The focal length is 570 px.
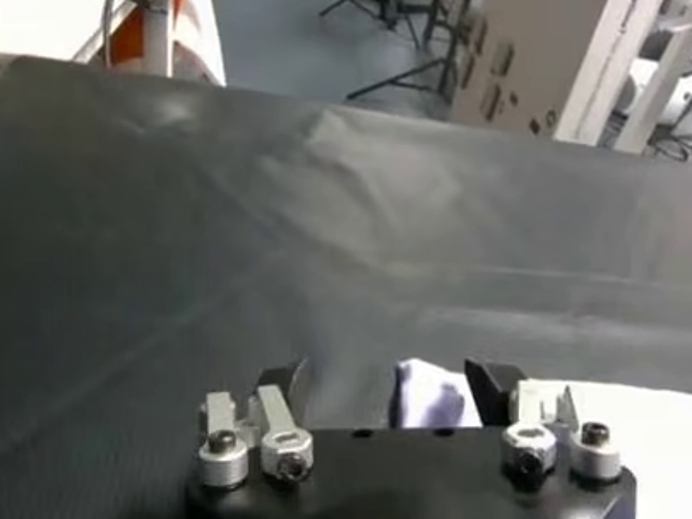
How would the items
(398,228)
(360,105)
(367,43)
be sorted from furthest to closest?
(367,43) → (360,105) → (398,228)

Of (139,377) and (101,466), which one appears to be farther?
(139,377)

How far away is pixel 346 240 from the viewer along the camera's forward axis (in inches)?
11.93

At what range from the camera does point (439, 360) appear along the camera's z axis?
25.1cm

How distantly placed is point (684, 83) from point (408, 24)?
145.9 cm

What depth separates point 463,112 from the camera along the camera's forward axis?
70.57 inches

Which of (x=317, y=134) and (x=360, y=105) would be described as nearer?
(x=317, y=134)

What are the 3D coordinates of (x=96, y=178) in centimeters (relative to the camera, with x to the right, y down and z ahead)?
(-13.3, -4.3, 30.6)

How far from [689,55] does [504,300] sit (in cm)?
134.6

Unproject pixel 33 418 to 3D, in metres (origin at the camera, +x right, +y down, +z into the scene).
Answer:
(-0.109, 0.055, 0.201)

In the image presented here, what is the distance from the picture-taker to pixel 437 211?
0.337 metres

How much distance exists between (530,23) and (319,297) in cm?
132.3

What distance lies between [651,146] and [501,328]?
2.590m

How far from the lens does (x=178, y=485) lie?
19.2 cm

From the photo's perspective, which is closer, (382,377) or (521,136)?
(382,377)

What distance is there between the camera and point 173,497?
7.45 inches

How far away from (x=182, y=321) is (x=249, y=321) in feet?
0.092

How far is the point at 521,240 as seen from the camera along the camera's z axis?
13.02 inches

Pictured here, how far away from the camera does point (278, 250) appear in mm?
288

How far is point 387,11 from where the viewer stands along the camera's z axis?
318.9cm

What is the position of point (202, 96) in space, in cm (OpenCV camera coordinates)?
(-9.9, -11.2, 39.0)

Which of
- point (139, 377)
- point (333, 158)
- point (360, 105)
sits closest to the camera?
point (139, 377)

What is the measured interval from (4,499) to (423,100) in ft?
7.687
